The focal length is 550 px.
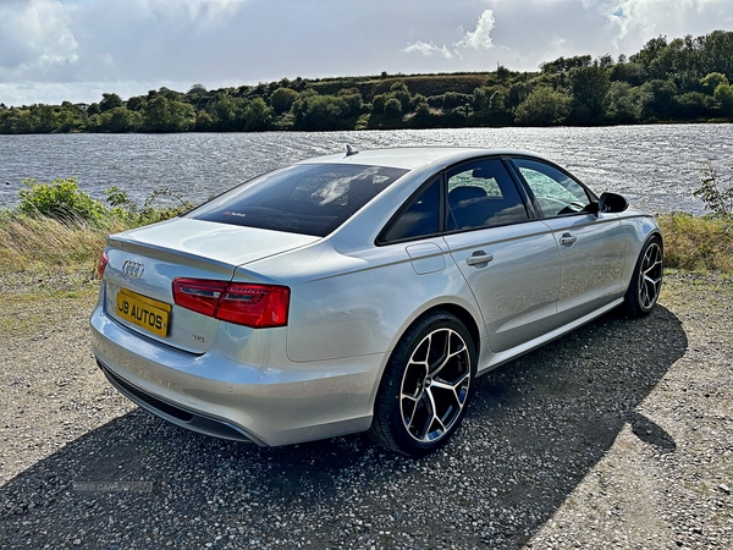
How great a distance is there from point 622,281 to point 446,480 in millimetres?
2554

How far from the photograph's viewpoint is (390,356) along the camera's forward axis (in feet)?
8.06

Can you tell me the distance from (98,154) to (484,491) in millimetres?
50422

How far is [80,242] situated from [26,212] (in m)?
3.34

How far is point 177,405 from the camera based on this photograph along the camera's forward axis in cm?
228

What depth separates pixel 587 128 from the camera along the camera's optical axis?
6375 centimetres

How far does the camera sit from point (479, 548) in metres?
2.15

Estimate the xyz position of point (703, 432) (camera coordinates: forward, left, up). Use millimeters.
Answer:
(3000, -1851, -863)

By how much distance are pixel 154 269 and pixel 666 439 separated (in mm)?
2744

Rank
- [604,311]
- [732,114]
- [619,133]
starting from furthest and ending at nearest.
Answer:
[732,114], [619,133], [604,311]

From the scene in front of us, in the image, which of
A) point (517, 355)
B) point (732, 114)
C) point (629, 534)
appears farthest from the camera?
point (732, 114)

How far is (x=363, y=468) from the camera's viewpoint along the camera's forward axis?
2658 millimetres

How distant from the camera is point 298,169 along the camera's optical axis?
336cm

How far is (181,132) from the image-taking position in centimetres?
7925

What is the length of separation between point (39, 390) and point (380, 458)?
2343mm

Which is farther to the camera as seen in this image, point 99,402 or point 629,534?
point 99,402

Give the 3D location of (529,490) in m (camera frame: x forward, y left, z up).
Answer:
(2.50, -0.75, -0.99)

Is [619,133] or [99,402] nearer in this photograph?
[99,402]

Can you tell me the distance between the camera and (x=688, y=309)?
507 cm

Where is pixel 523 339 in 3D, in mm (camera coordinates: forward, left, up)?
(3318, -955, -390)

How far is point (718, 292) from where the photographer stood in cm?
559

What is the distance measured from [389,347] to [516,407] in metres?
1.27

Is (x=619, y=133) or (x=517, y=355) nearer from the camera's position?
(x=517, y=355)
